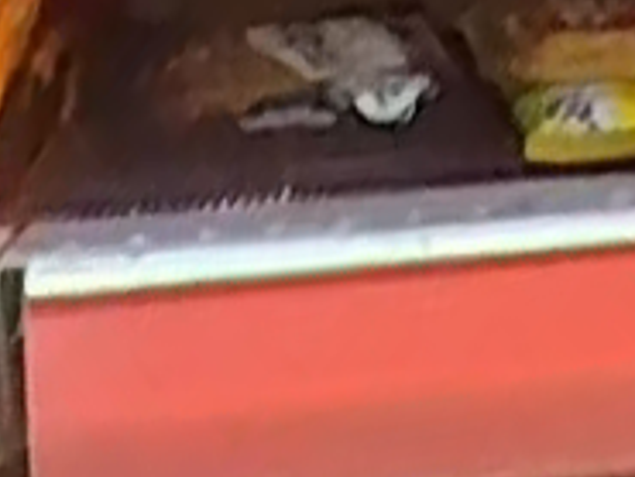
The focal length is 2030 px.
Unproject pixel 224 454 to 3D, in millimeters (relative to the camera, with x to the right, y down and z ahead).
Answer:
(-15, 36, 332)

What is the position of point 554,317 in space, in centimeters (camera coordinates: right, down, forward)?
(3.9, 1.3, 33.4)

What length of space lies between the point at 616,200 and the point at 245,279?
0.069 m

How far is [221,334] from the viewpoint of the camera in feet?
1.117

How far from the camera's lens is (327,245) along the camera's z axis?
13.95 inches

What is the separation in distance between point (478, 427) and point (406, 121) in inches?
4.35

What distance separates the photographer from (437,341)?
335mm

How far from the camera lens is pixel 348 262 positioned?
0.347m

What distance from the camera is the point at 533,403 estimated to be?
1.081ft

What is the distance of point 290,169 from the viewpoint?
1.366ft

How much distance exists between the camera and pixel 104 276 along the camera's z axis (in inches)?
13.76

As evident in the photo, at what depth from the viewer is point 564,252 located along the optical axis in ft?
1.118

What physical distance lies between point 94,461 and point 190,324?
2.9cm

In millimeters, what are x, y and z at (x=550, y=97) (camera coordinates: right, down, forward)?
(48, -29, 417)

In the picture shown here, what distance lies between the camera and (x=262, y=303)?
0.342 m
